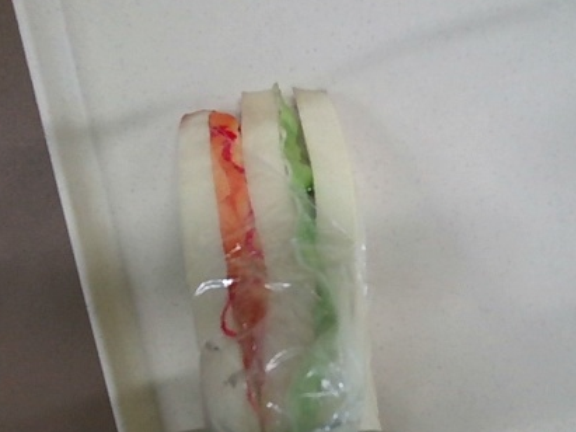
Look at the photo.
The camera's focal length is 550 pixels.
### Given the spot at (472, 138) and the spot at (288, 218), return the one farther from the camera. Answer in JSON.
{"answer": "spot at (472, 138)"}

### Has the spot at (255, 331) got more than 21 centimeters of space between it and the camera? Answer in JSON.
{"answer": false}

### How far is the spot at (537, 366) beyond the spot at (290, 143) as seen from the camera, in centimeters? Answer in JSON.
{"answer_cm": 3.2}

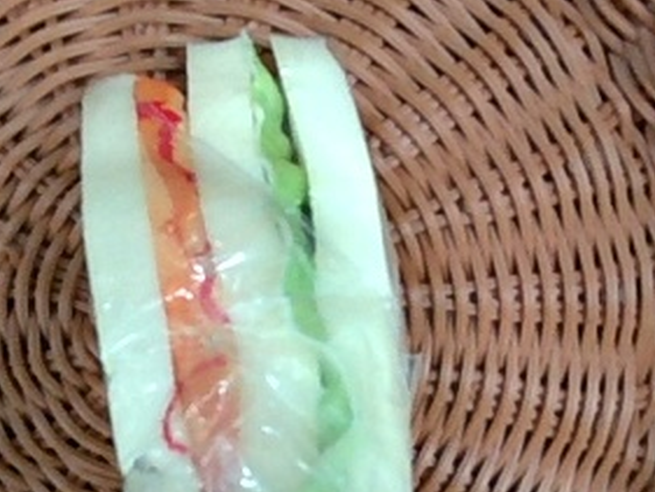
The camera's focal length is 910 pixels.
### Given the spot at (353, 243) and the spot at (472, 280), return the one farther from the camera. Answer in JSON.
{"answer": "spot at (472, 280)"}

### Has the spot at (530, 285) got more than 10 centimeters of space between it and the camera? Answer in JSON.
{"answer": true}

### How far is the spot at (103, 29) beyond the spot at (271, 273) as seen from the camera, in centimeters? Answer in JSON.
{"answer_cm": 6.1}

